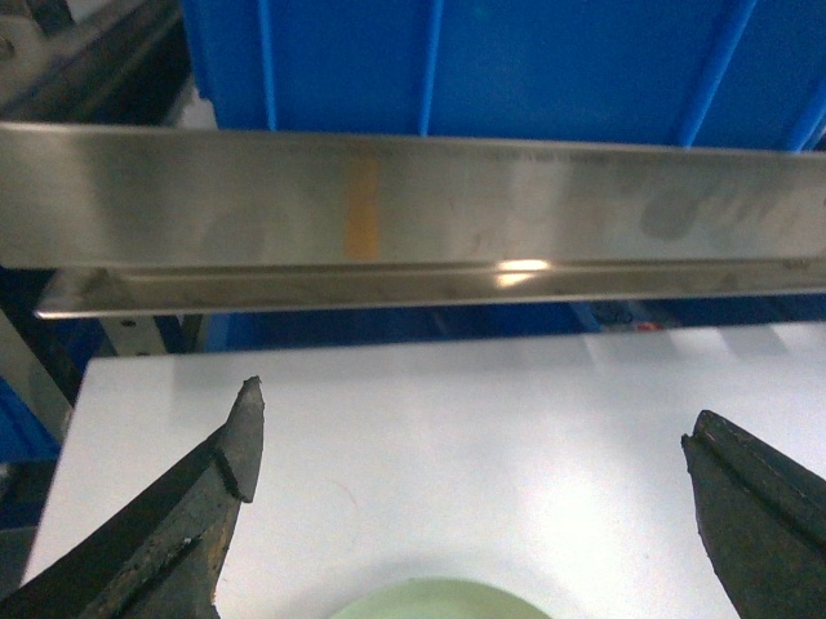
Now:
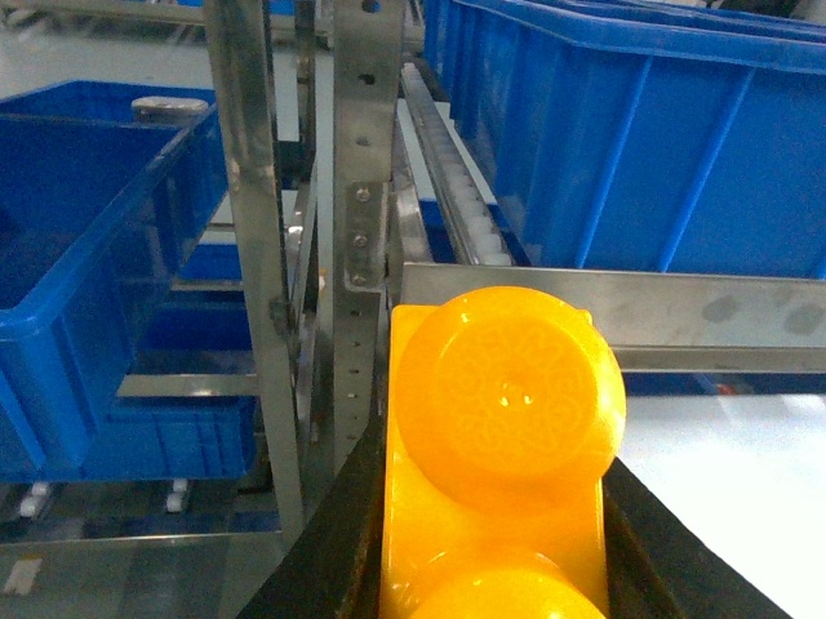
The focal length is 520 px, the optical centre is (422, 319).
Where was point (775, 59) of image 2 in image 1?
out of view
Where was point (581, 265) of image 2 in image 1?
[273, 121]
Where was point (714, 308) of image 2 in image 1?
[527, 199]
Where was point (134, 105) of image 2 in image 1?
out of view
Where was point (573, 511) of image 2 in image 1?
moved
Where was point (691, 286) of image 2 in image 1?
[477, 161]
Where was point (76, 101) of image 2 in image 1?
out of view
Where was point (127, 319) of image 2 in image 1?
out of view
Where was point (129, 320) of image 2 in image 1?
out of view
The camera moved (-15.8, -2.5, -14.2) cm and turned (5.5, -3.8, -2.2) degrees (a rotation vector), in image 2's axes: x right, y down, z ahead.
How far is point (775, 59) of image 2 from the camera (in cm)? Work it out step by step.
Match in image 1: out of view, so can't triangulate
Depth: about 29.4 cm
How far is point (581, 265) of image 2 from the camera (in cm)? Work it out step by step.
Match in image 1: (273, 121)
Lens distortion: small
With the camera's turn undone = (273, 121) rotated by (-5.5, 3.8, 2.2) degrees = (320, 174)
Shift in x = 320 - 581 = -261 px
Pixels from centre = 320 - 422 = -102 px
Depth = (focal length * move right - pixels from centre * move ahead) / shift = (520 * (-15.8) - (-102) * (-14.2)) / (-261) = (-8216 - 1448.4) / (-261) = -9664.4 / (-261) = 37.0 cm
